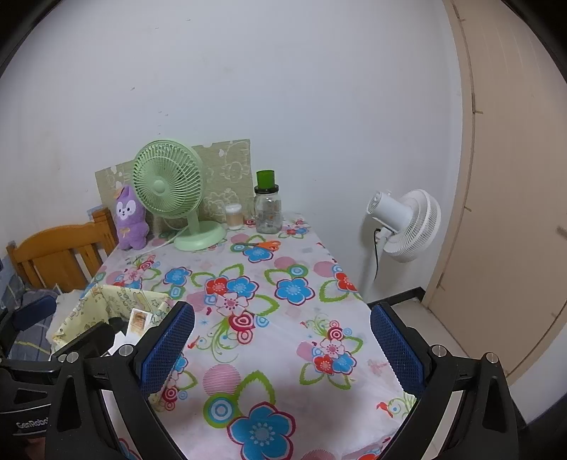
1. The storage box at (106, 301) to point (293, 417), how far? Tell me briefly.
Measured in 3D, the distance from the storage box at (106, 301) to point (293, 417) is 39.2 cm.
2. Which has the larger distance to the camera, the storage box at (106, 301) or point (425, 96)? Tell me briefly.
As for the storage box at (106, 301) and point (425, 96), the farther away is point (425, 96).
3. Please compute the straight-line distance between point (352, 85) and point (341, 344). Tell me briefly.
The real-world distance between point (352, 85) and point (341, 344) is approximately 79.1 cm.
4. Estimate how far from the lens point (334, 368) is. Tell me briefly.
Relative to the camera, point (334, 368) sits at a depth of 27.6 cm.
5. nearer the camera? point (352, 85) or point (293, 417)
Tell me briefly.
In the depth comparison of point (352, 85) and point (293, 417), the closer one is point (293, 417).
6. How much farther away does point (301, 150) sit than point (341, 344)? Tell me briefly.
Behind point (341, 344), at a greater camera distance, sits point (301, 150), by 38.2 cm.
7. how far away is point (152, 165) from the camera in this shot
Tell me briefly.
In this image, the depth of point (152, 165) is roughly 43.4 cm.
